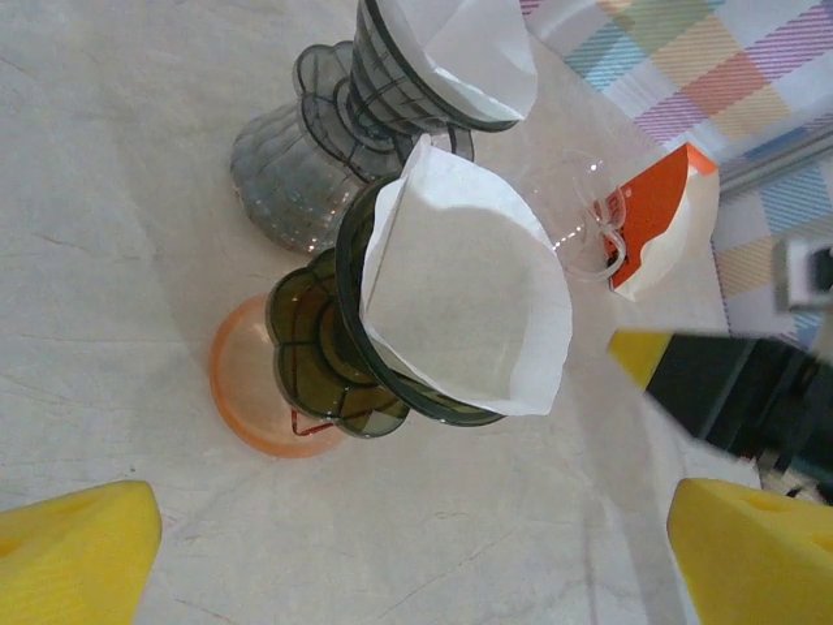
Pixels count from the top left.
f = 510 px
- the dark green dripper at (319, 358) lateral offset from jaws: left: 0.042 m
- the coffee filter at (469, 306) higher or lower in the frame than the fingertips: higher
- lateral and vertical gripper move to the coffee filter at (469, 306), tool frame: right: 0.028 m, down: 0.029 m
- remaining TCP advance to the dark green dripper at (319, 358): 0.139 m
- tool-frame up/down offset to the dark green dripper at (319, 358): down: 0.052 m
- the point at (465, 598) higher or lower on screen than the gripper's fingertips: lower
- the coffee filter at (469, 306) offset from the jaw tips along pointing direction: 0.147 m
